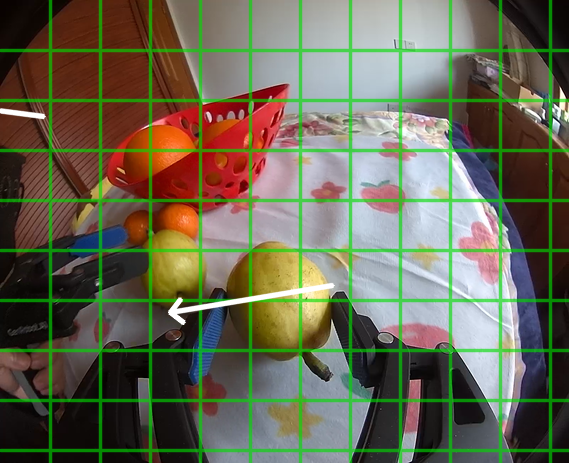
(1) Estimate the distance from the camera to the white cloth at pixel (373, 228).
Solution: about 0.181 m
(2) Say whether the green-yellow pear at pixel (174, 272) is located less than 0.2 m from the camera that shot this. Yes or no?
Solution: yes
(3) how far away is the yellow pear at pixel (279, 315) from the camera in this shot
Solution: about 0.094 m
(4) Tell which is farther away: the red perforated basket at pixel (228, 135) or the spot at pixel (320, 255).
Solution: the spot at pixel (320, 255)
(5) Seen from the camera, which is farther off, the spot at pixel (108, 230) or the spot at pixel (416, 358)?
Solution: the spot at pixel (108, 230)
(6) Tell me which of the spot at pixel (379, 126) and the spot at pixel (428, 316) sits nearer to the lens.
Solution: the spot at pixel (428, 316)
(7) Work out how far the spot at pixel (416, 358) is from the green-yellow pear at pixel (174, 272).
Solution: about 0.147 m
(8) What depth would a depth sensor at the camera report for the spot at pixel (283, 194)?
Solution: about 0.237 m
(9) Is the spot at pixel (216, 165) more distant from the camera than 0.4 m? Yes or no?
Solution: no
